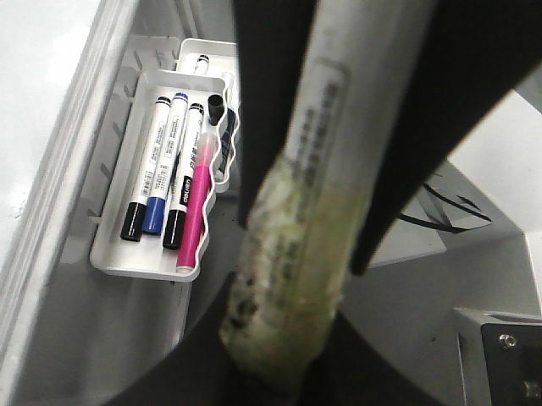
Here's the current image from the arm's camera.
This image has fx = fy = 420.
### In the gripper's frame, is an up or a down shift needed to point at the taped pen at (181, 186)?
down

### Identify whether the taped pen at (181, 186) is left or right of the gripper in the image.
left

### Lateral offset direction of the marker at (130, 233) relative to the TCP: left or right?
left

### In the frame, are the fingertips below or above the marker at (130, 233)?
below

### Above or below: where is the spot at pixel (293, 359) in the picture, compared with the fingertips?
below

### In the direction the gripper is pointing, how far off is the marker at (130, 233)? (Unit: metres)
0.221 metres

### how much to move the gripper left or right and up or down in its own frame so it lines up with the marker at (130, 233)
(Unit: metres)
left: 0.115 metres and down: 0.089 metres

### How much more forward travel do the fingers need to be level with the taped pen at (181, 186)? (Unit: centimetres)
24.8 centimetres

